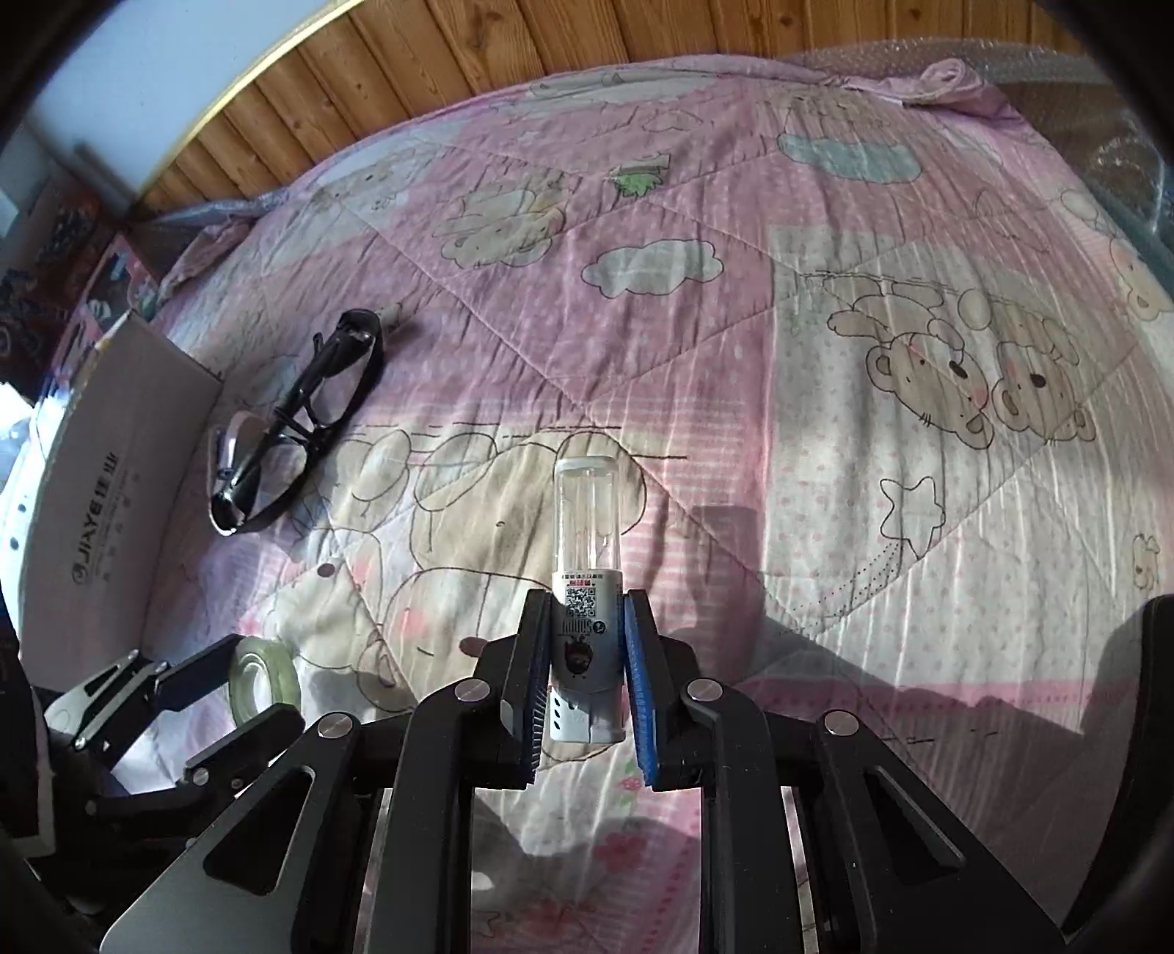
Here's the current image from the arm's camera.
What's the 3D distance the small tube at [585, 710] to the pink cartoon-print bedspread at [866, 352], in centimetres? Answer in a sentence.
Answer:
The actual distance between the small tube at [585, 710] and the pink cartoon-print bedspread at [866, 352] is close to 17.1 cm.
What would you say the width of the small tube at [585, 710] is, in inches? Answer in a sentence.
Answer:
The small tube at [585, 710] has a width of 0.7 in.
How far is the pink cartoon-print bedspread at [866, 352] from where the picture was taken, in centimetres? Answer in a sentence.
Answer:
Measured from the camera, the pink cartoon-print bedspread at [866, 352] is 15.6 cm away.
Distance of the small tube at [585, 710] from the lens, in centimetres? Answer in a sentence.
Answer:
The small tube at [585, 710] sits 10.7 cm from the camera.
